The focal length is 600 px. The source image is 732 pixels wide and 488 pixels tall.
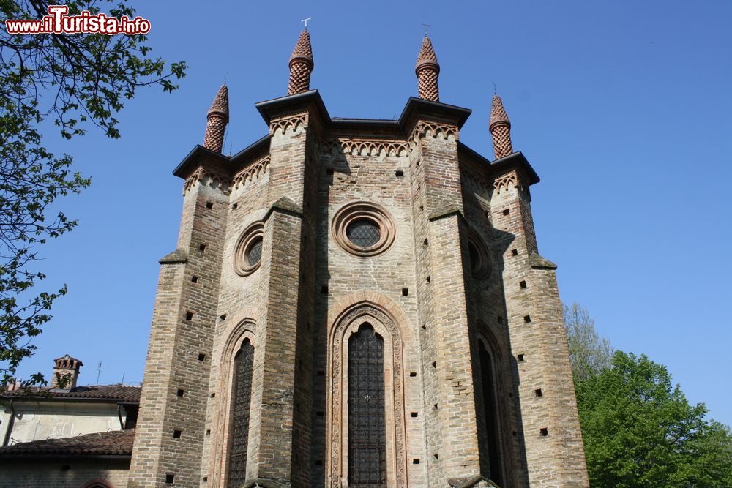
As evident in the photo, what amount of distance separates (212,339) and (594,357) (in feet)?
75.9

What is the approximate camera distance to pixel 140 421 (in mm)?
15016

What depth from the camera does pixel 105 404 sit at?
79.9ft

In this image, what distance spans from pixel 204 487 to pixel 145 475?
1426 mm

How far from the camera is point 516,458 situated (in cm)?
1498

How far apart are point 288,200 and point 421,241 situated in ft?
12.0

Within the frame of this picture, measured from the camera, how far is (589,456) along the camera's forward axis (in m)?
21.2

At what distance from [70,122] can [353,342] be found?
350 inches

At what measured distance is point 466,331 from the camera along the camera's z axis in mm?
13680

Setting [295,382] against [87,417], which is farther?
[87,417]

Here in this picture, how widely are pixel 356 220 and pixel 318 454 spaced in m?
6.49

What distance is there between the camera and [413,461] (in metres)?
13.7

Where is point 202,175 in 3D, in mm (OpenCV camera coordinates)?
(-5109, -2149, 18703)

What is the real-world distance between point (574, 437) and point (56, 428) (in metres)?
20.0

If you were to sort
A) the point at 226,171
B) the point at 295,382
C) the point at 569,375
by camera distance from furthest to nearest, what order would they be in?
the point at 226,171 > the point at 569,375 > the point at 295,382

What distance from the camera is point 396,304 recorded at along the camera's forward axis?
15.6 metres

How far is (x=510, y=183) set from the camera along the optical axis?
19000 millimetres

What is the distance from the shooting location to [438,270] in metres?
14.7

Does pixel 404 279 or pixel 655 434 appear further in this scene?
pixel 655 434

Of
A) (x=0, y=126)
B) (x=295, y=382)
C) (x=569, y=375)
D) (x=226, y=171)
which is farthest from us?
(x=226, y=171)

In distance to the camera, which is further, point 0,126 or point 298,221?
point 298,221

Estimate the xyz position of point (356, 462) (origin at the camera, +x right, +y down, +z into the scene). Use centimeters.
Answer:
(-21, 507, 1386)

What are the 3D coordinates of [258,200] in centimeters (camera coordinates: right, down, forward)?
(-318, -127, 1766)
